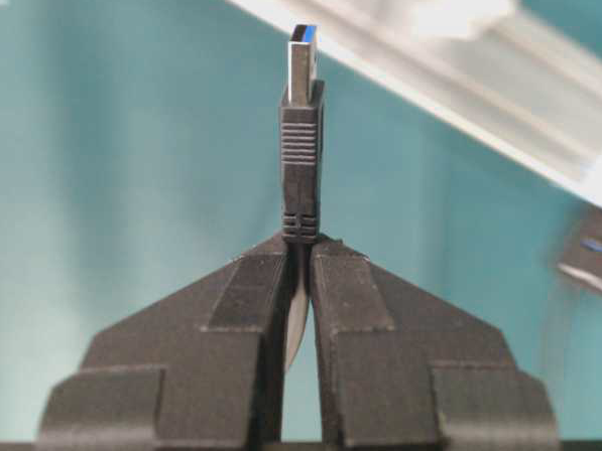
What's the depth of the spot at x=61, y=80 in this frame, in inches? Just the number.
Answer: 13.0
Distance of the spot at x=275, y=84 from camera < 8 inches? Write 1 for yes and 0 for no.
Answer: 0
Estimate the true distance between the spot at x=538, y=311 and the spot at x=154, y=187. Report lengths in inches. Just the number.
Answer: 9.3
